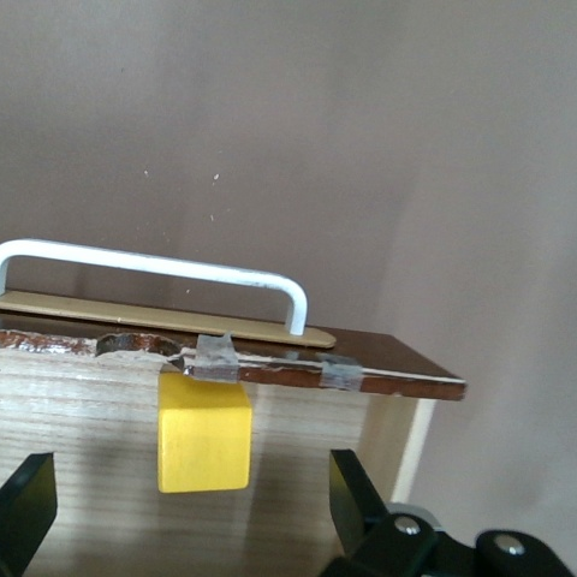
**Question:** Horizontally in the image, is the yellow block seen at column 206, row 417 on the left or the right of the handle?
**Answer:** Right

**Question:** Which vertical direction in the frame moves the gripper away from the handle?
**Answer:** Down

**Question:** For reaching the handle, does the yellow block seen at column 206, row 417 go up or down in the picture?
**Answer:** Up

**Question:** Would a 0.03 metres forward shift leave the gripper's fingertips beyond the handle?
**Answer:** No

